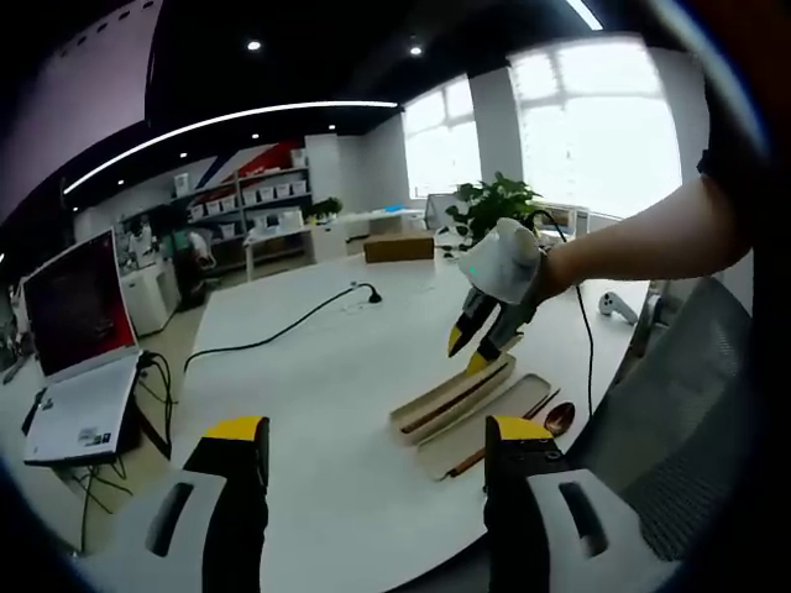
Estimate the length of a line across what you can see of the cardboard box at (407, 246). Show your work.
Actual size ≈ 29.7 cm
Edge pixels: (363, 249), (433, 245)
Apparent size = √((433 − 363)² + (249 − 245)²) = 70 px
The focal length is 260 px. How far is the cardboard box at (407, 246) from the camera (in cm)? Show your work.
Depth = focal length × actual size ÷ apparent size = 260 × 29.7 ÷ 70 = 110.3 cm
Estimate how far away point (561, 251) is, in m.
0.24
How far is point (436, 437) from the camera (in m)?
0.31
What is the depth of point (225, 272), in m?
4.79
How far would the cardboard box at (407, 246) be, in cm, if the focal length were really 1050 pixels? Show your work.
Depth = focal length × actual size ÷ apparent size = 1050 × 29.7 ÷ 70 = 445.5 cm
